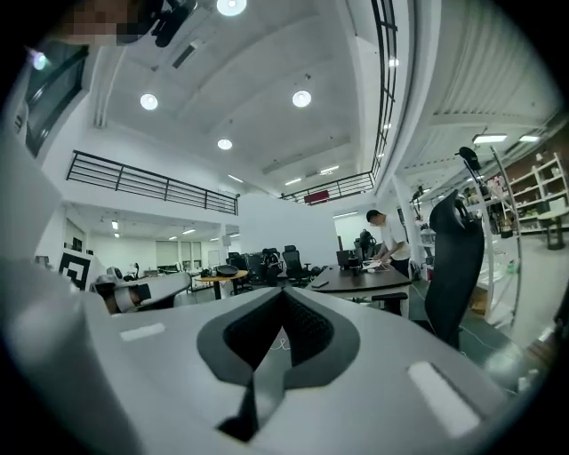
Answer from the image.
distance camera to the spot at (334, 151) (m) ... 6.6
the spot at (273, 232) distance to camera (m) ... 4.8
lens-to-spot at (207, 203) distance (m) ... 4.7
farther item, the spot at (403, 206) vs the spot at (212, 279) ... spot at (403, 206)
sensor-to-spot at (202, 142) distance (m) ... 4.8
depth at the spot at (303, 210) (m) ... 4.5
